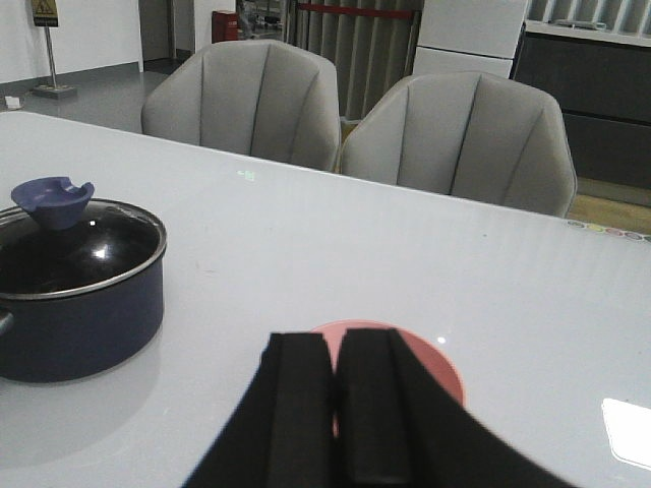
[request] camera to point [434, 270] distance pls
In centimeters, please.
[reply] 63.8 centimeters
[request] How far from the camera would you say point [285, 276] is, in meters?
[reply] 0.594 meters
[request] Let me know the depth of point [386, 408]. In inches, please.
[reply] 3.5 inches
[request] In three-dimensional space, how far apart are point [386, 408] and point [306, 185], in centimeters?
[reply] 78.1 centimeters
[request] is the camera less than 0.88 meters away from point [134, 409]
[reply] yep
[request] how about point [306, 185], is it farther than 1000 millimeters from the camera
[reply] nope
